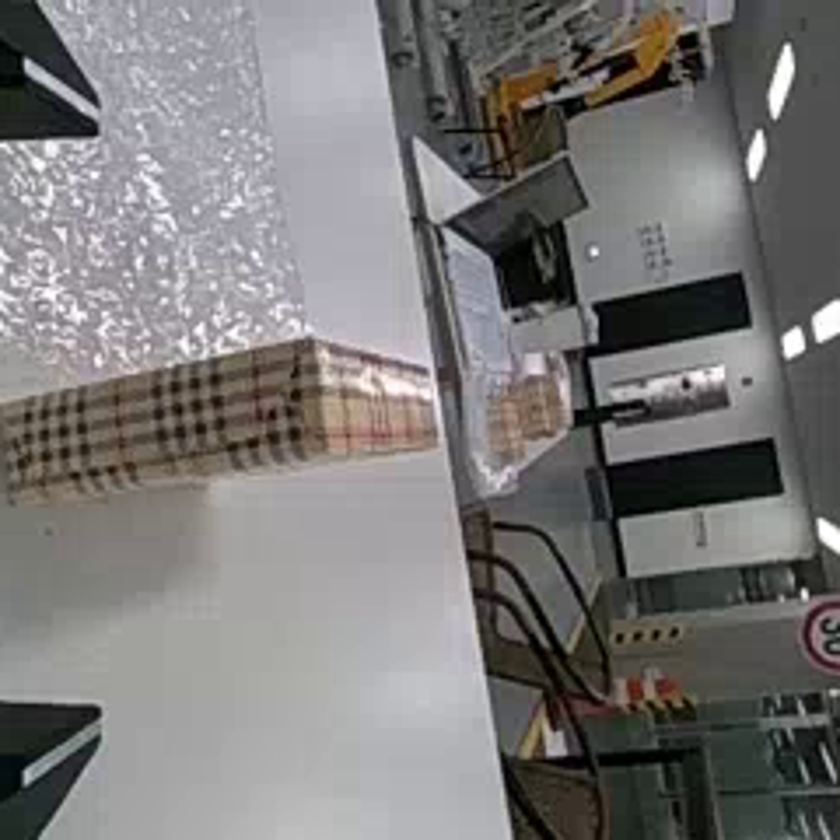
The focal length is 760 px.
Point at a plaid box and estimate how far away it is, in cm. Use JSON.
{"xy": [204, 421], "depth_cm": 20.8}
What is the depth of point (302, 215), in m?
0.486
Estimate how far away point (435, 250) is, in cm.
121.2
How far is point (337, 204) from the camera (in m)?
0.546
